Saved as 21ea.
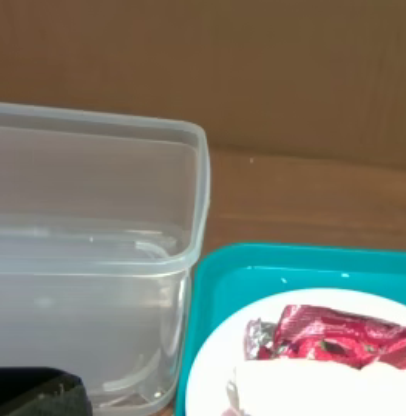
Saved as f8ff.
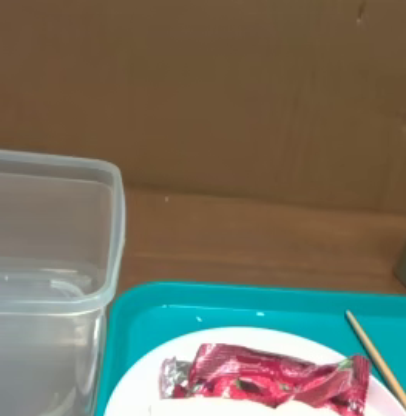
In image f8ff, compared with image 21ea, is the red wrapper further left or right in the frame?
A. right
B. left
B
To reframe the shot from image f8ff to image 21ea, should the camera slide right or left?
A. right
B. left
B
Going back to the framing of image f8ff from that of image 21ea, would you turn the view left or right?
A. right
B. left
A
